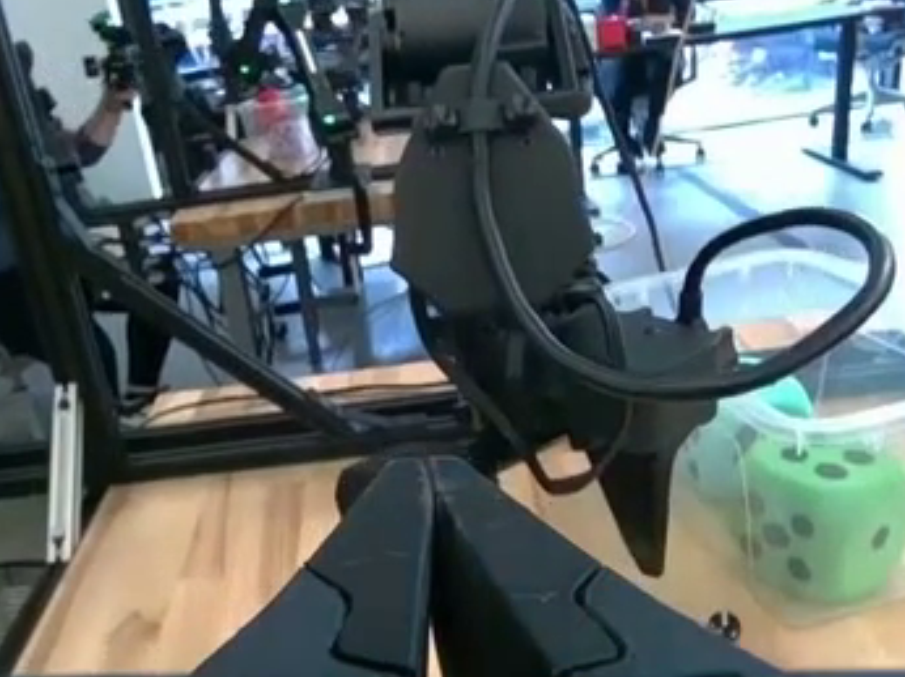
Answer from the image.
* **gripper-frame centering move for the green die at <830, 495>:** right: 0.245 m, then down: 0.176 m
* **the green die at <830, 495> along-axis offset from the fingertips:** 0.311 m
